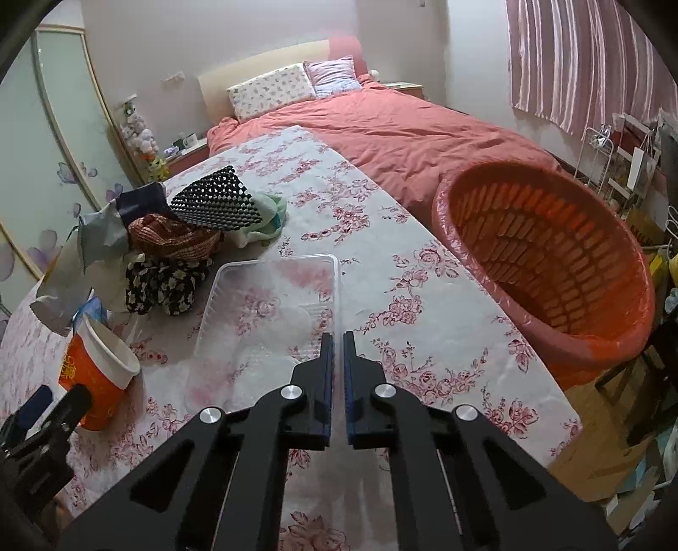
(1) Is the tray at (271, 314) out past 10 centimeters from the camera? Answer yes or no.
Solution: Yes
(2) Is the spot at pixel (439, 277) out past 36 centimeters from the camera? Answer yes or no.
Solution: No
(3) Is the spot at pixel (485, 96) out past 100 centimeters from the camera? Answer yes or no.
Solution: Yes
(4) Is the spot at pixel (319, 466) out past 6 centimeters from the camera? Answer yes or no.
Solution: Yes
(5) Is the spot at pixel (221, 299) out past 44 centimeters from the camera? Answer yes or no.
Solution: No
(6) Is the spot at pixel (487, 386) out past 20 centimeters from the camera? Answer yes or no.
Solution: No
